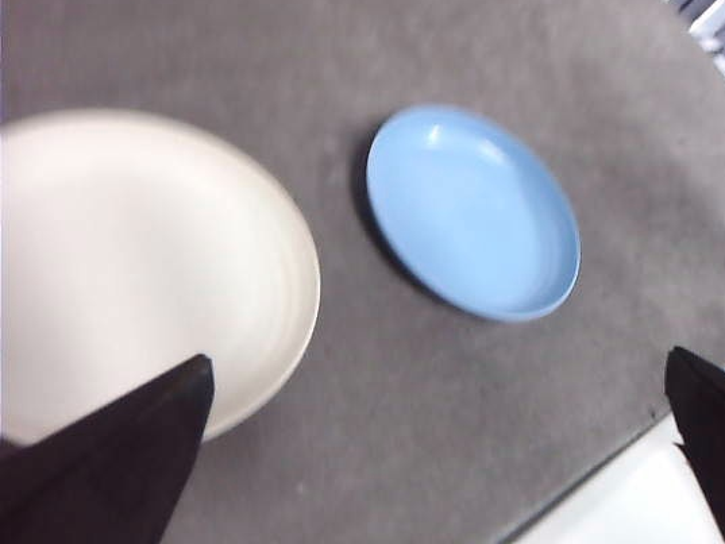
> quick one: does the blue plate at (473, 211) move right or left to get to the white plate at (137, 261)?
Left.
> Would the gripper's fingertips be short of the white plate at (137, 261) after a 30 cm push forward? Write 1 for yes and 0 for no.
0
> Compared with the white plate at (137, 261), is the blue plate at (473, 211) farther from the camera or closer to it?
Farther.
